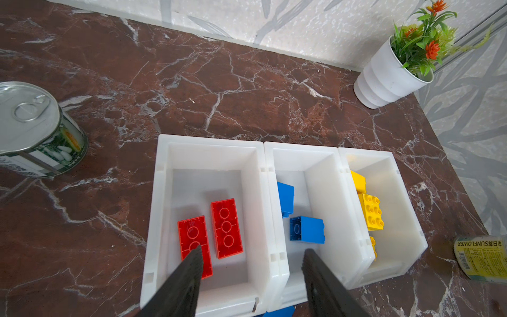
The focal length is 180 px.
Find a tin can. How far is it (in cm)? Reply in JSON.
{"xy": [43, 140], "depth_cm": 16.9}
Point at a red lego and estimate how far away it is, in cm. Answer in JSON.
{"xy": [228, 243], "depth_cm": 22.5}
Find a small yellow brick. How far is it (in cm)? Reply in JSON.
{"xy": [372, 211], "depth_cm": 27.5}
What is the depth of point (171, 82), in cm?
30.8
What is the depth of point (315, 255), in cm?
8.6
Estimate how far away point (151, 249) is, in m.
0.151
